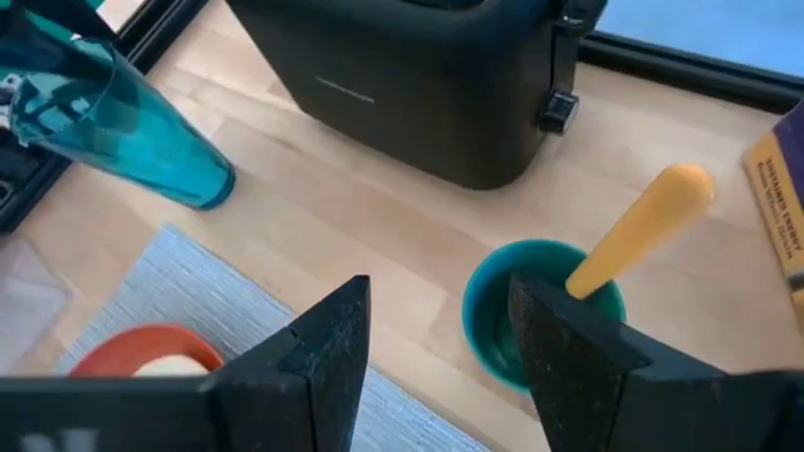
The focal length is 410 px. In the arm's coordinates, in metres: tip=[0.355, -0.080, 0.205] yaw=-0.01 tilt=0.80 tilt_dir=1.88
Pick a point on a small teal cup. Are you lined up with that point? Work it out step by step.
Small teal cup: pixel (496, 328)
Spot straight below the gripper: (502, 355)
Gap right in the picture ≈ -0.002 m
Gap up in the picture ≈ 0.018 m
Picture right, in the arm's axes = (cos(yaw), sin(yaw)) = (cos(-0.01), sin(-0.01)) = (1.000, -0.010)
Picture up, in the arm's axes = (-sin(yaw), cos(yaw)) = (0.010, 1.000)
Move = gap right * picture right + gap up * picture up = -0.002 * (1.000, -0.010) + 0.018 * (0.010, 1.000) = (-0.002, 0.018) m
New position = tip + move = (0.355, -0.080) + (-0.002, 0.018) = (0.353, -0.062) m
Distance to move = sqrt((-0.002)^2 + 0.018^2) = 0.018 m
Lined up (within 0.02 m)? 0.018 < 0.02, so yes
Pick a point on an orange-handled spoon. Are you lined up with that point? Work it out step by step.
Orange-handled spoon: pixel (642, 232)
Spot straight below the gripper: (502, 355)
Gap right in the picture ≈ 0.071 m
Gap up in the picture ≈ 0.037 m
Picture right, in the arm's axes = (cos(yaw), sin(yaw)) = (cos(-0.01), sin(-0.01)) = (1.000, -0.010)
Picture up, in the arm's axes = (-sin(yaw), cos(yaw)) = (0.010, 1.000)
Move = gap right * picture right + gap up * picture up = 0.071 * (1.000, -0.010) + 0.037 * (0.010, 1.000) = (0.071, 0.036) m
New position = tip + move = (0.355, -0.080) + (0.071, 0.036) = (0.426, -0.044) m
Distance to move = sqrt(0.071^2 + 0.036^2) = 0.080 m
Lined up (within 0.02 m)? 0.080 >= 0.02, so no
